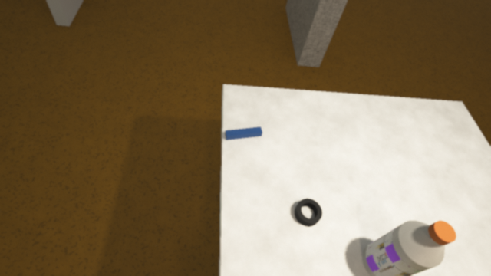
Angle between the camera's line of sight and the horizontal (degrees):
53
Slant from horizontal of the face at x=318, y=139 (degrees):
0
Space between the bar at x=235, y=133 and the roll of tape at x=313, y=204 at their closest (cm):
17.5
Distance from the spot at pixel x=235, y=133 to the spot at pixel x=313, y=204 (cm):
22.3
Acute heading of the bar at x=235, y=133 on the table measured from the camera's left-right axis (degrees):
13
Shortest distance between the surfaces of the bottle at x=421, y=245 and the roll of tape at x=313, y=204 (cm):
9.5
